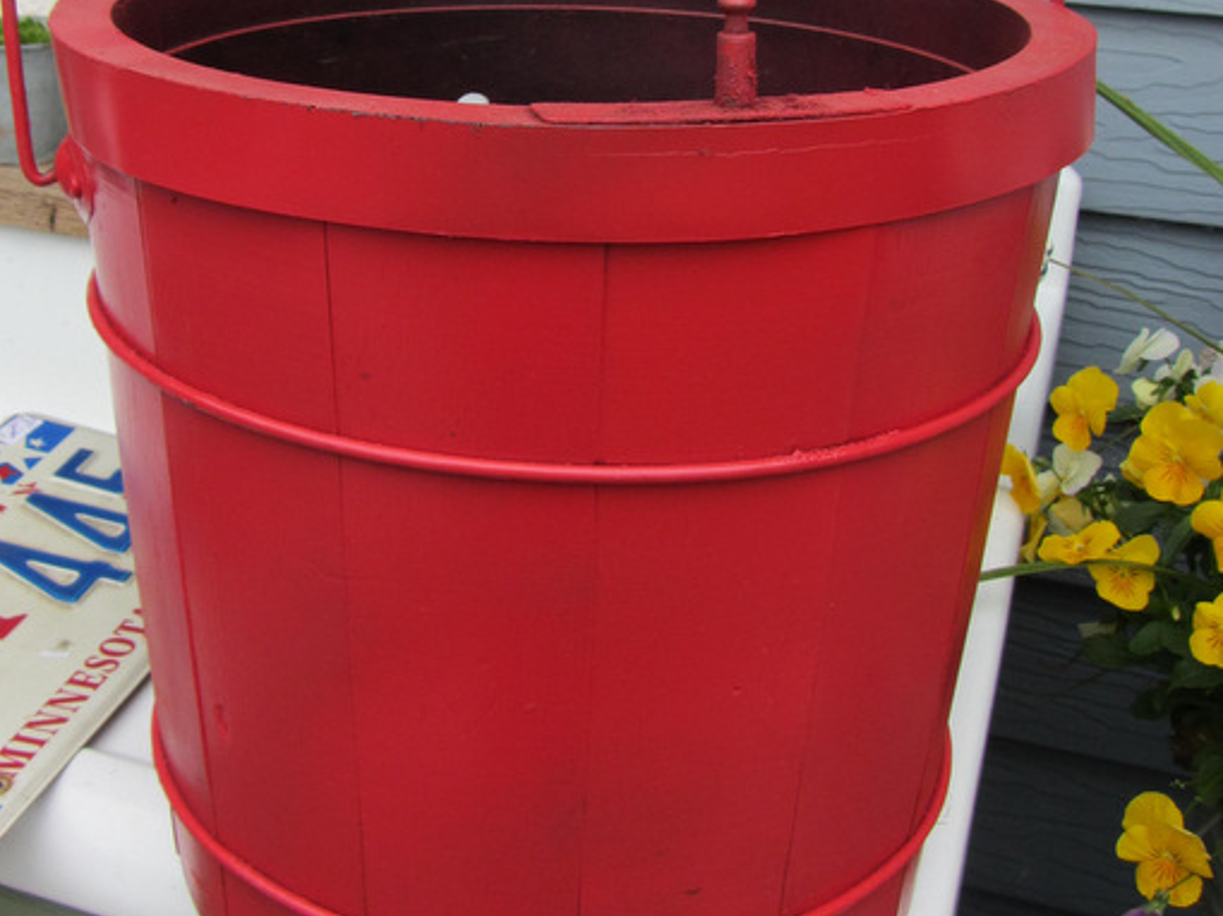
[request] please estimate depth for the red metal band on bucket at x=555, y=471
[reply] 0.400 m.
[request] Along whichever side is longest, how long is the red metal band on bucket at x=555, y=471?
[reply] 0.222 m.
